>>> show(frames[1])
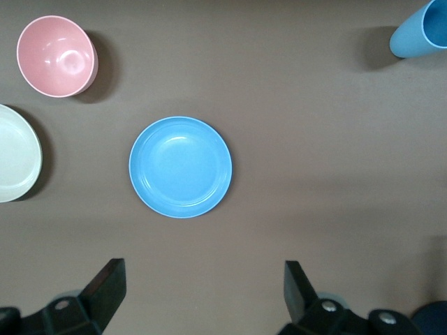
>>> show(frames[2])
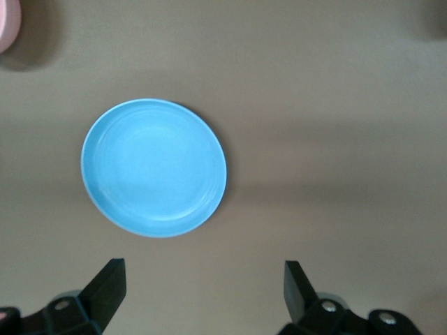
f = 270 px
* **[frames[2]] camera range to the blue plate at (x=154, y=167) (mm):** 383
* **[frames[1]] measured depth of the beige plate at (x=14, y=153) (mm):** 533
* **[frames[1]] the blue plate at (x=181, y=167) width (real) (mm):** 202
